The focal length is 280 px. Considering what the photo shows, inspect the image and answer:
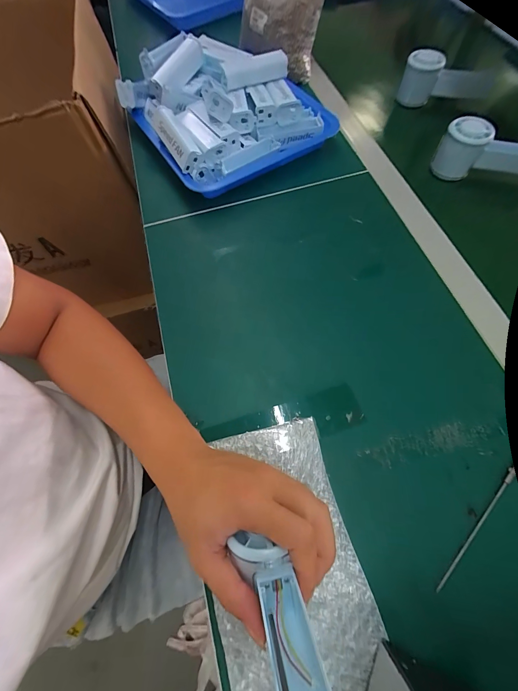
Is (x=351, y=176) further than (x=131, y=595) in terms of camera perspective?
Yes

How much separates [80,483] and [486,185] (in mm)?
674

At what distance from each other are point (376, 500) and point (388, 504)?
0.011 m

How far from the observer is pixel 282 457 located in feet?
0.895

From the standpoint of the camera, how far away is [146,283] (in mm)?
626

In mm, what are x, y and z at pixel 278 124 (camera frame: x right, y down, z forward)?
(30, -338, 428)

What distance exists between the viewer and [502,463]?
262mm

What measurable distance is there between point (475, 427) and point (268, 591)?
0.242 metres

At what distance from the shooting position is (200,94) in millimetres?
447

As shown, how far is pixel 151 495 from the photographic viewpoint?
1.273 ft

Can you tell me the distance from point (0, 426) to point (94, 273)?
0.476 meters

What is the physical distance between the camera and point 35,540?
0.764 ft

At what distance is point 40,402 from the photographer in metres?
0.264

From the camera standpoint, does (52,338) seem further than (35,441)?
Yes

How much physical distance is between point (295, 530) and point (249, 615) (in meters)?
0.058

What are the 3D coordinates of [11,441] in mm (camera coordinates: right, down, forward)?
(-202, 78, 229)

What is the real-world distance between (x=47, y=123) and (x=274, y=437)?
1.623 ft

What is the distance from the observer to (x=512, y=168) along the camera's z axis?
408mm

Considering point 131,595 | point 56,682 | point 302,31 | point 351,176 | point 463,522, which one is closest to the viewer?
point 463,522

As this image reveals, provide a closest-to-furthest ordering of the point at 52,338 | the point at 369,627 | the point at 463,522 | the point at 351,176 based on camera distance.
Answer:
the point at 369,627 < the point at 463,522 < the point at 52,338 < the point at 351,176

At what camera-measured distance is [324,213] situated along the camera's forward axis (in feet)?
1.318

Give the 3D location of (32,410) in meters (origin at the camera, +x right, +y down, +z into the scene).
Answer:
(-0.205, 0.059, 0.253)

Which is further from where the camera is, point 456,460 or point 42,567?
point 456,460
